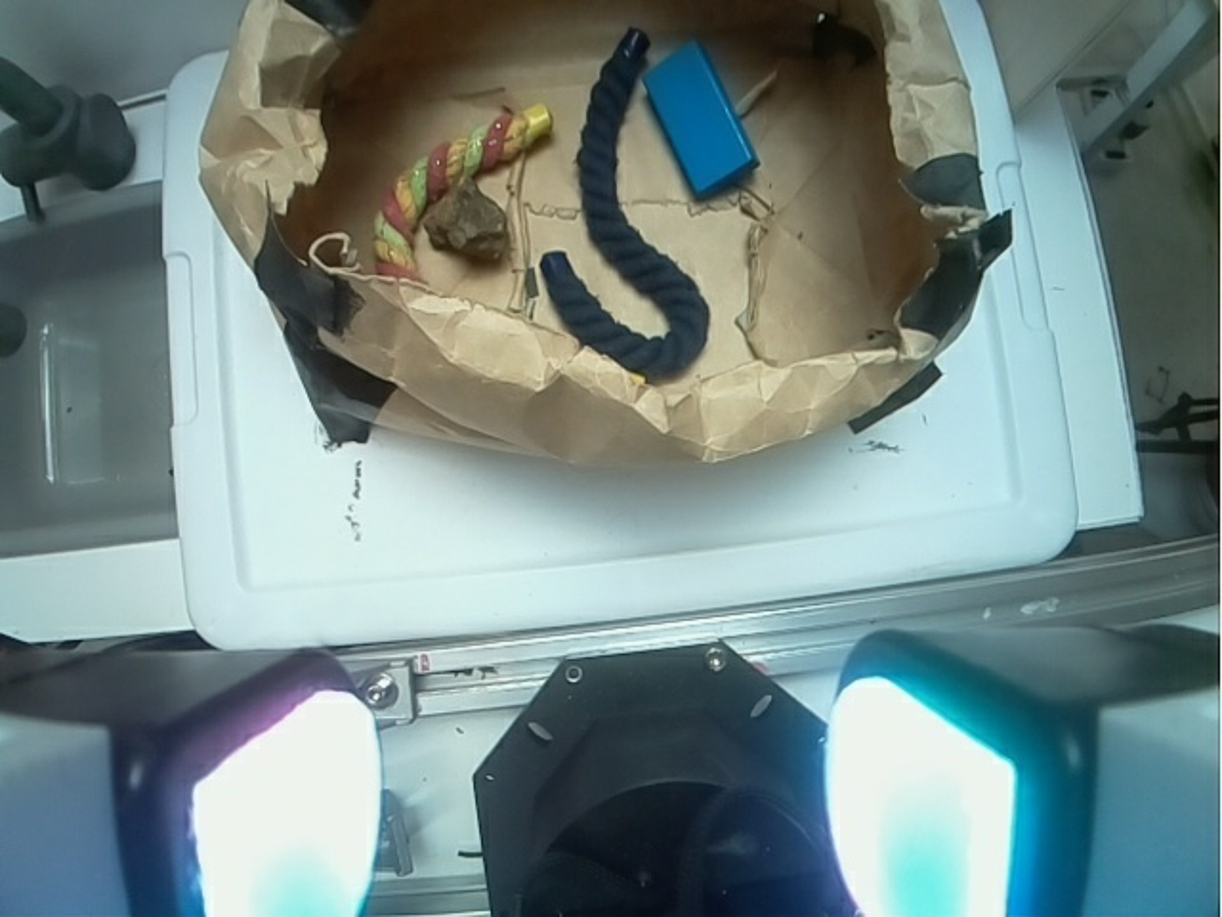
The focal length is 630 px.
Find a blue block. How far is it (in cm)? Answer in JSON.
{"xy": [699, 119], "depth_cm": 28.2}
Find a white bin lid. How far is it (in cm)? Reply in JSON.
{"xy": [631, 533], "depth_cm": 29.0}
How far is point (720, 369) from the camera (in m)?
0.29
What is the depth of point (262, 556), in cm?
29.1
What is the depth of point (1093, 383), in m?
0.29
